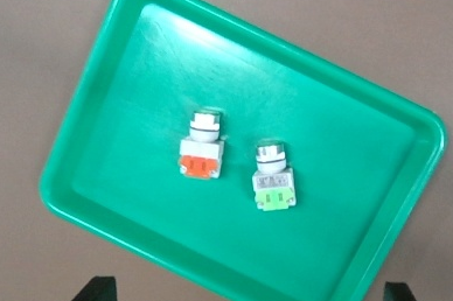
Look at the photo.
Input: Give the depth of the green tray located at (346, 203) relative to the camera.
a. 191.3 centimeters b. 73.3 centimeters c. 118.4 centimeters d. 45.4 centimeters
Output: d
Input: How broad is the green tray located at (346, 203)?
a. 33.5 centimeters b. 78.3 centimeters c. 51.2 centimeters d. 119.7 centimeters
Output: a
